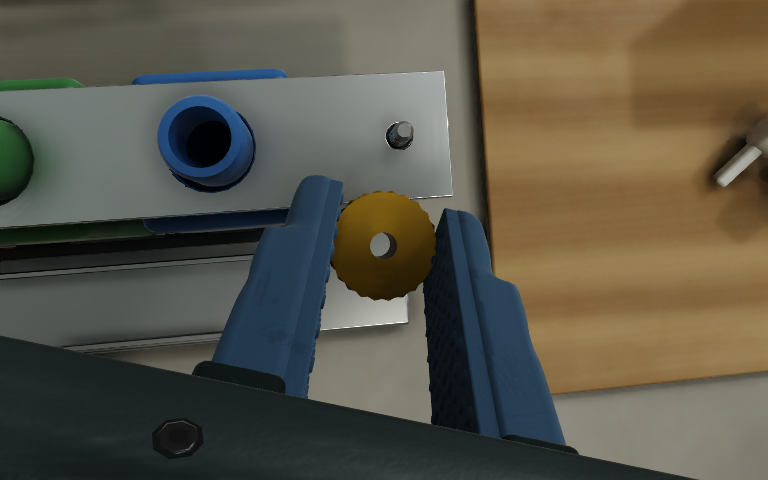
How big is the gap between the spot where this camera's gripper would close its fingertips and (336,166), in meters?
0.038

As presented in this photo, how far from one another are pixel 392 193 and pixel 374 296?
0.026 m

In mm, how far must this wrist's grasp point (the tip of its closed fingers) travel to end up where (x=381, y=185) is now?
33

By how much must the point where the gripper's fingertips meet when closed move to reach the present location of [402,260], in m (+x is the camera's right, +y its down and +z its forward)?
(0.004, 0.009, -0.008)

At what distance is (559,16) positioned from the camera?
30.9 centimetres

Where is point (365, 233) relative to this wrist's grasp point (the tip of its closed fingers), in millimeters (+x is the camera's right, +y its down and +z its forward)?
(-5, 2, -9)

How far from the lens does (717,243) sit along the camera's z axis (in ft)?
1.055

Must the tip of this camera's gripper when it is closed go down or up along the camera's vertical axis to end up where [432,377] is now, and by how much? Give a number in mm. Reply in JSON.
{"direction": "down", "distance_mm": 32}

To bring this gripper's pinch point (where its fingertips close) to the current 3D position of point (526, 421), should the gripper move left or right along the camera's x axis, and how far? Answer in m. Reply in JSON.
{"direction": "right", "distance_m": 0.022}

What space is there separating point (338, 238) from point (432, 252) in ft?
0.078

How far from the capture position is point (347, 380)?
309 millimetres

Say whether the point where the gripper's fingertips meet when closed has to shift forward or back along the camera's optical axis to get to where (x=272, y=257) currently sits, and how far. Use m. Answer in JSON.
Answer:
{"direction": "back", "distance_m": 0.044}

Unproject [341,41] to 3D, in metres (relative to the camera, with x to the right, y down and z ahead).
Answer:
(-0.022, -0.103, 0.305)

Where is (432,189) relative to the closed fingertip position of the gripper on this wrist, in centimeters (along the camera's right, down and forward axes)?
(1.5, -1.2, 3.2)

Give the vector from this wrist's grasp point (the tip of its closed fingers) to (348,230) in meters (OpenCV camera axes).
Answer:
(-0.009, 0.001, -0.009)

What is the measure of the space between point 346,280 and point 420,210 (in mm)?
25

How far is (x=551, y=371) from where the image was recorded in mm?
313

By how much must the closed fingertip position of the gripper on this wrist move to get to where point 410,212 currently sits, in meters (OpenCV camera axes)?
(0.006, -0.003, -0.008)

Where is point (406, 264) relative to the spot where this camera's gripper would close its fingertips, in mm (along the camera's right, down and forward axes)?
(5, 10, -7)

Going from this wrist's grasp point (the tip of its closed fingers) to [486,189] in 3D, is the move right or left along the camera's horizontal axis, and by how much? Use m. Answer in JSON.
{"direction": "right", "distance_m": 0.054}
